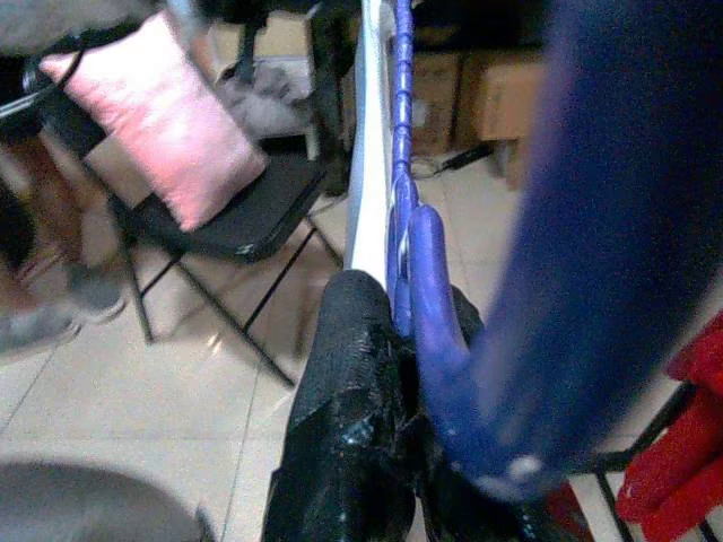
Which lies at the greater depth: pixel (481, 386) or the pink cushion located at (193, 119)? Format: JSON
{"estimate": "pink cushion located at (193, 119)"}

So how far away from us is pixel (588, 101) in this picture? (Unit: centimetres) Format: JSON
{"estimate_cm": 6.2}

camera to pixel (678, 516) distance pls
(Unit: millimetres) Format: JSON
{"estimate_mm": 567}

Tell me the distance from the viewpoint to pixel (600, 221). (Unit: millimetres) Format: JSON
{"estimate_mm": 65}

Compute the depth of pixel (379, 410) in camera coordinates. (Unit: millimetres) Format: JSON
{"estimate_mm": 66}

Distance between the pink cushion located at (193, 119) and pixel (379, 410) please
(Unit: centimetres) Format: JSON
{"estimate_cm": 89.2}

